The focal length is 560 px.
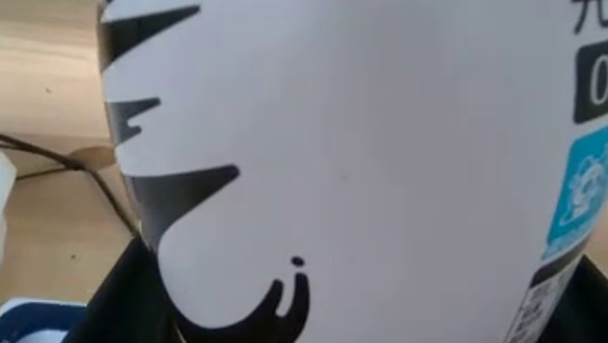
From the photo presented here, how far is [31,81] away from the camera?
1.653 feet

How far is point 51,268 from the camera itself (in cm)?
36.3

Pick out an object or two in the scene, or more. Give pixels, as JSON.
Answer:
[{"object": "white-labelled clear drink bottle", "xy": [373, 202]}]

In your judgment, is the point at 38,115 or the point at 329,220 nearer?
the point at 329,220

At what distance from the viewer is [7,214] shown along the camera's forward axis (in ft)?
1.384

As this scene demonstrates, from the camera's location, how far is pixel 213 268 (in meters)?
0.070

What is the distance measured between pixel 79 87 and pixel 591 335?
0.491 meters

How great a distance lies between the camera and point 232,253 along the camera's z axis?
0.223 ft

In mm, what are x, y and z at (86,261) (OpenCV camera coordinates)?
(-144, 60, 368)

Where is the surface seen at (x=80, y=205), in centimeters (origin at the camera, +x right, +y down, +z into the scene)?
(-17.2, 2.7, 43.3)

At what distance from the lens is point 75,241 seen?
0.391m

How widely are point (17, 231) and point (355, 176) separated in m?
0.407

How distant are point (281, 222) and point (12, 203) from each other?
1.426 ft

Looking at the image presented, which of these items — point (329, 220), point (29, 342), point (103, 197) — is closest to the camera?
point (329, 220)

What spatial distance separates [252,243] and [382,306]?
1.7 centimetres

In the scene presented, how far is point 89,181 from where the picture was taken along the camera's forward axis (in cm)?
46.4

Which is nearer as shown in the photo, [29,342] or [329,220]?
[329,220]

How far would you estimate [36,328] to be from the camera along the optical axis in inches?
8.51
